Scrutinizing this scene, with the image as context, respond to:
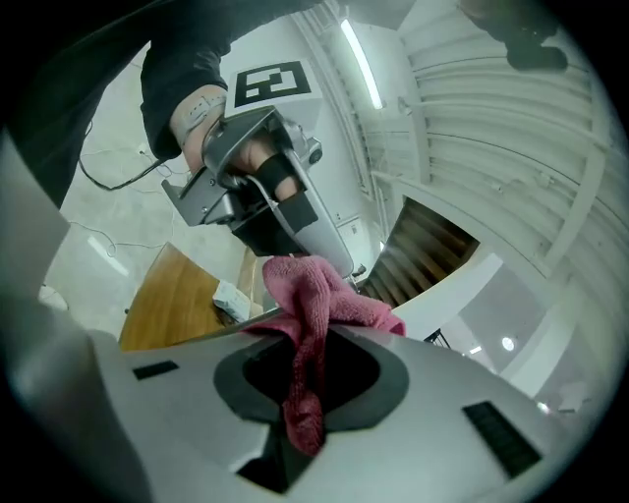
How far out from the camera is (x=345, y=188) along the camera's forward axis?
3.295 metres

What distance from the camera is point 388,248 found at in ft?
8.677

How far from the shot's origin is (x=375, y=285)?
9.771 feet

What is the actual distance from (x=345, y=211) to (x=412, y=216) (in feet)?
5.777

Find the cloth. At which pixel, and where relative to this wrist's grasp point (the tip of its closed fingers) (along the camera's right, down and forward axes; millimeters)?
[314,325], offset (9, -5, -21)

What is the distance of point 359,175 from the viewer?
3086 millimetres

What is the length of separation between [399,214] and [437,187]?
804 millimetres

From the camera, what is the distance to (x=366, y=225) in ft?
13.340

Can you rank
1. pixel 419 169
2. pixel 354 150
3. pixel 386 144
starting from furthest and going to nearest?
pixel 354 150, pixel 386 144, pixel 419 169

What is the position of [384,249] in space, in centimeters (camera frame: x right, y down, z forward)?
(140.4, 2.3, 269.7)

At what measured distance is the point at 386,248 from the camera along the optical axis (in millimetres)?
2663

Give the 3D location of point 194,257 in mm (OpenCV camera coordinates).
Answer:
(-1257, 107, 1336)

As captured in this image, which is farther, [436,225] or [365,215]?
[365,215]

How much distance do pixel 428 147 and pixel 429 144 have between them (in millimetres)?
46

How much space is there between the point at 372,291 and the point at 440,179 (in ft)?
8.085

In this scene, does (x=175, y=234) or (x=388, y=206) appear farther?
(x=388, y=206)

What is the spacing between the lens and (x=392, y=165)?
2279mm

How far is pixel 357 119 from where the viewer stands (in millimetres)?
2318
